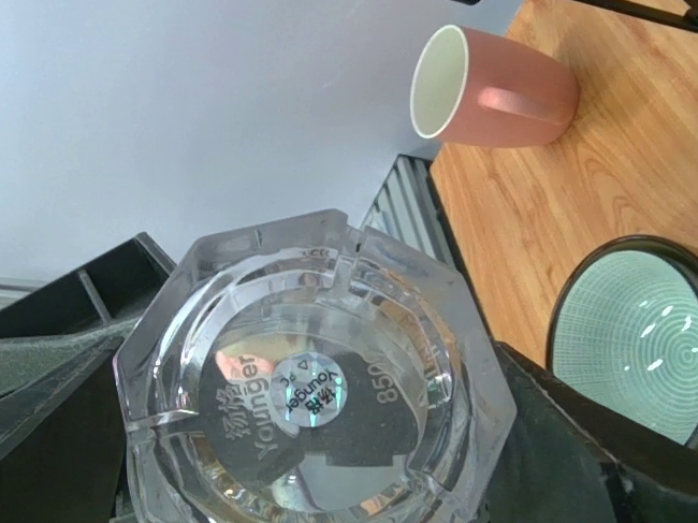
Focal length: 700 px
Q: Suppose the photo fades out column by column, beginning on the right. Is the matte pink ceramic mug gone before the middle of the picture?
A: yes
Q: One statement says the matte pink ceramic mug is right of the image centre; another says it is left. Which should be rejected, the first or the second?
A: the second
